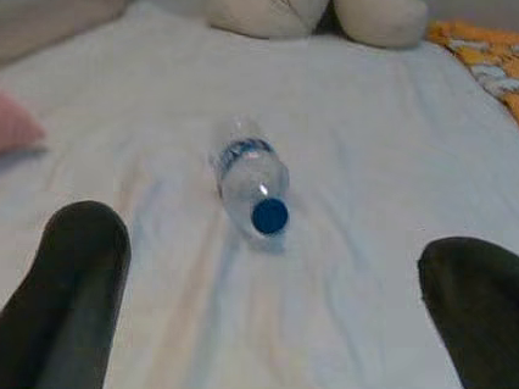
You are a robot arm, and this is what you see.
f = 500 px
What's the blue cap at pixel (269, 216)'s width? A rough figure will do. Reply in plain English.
The real width of the blue cap at pixel (269, 216) is roughly 28 millimetres.
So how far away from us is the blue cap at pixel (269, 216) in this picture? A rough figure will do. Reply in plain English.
In this image, the depth of the blue cap at pixel (269, 216) is roughly 391 millimetres.
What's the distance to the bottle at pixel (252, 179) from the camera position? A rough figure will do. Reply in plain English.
The z-distance from the camera to the bottle at pixel (252, 179) is 418 millimetres.
